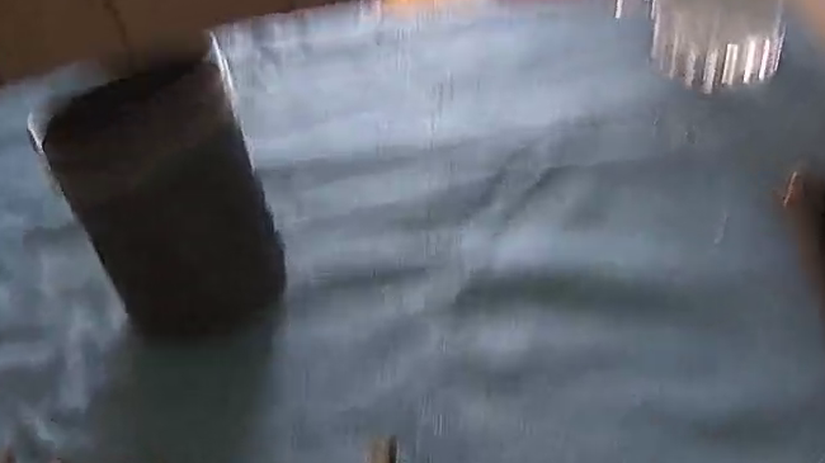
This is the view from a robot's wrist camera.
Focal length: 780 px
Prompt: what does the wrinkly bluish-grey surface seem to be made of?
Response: it looks like some kind of fabric or other thin, flexible sheet.

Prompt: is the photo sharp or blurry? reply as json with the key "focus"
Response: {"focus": "blurry"}

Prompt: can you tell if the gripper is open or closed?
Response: no, it's too blurry and cut off at the edges to say for sure.

Prompt: the dark cup at [166, 213] how wide
Write numbers in words.
Response: Seventy-one millimetres

